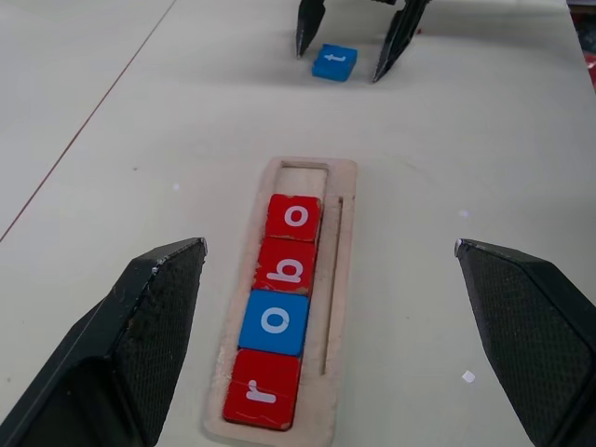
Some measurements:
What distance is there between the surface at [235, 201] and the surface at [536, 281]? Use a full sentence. As the crow flies, the surface at [235, 201] to the surface at [536, 281] is 192 millimetres.
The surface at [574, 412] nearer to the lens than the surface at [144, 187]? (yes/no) Yes.
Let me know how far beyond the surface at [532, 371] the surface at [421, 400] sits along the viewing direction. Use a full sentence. Compared with the surface at [532, 371], the surface at [421, 400] is farther from the lens by 99 millimetres.
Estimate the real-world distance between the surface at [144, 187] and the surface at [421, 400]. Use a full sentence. The surface at [144, 187] and the surface at [421, 400] are 210 millimetres apart.
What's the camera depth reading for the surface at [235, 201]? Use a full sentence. The z-distance from the camera to the surface at [235, 201] is 239 millimetres.
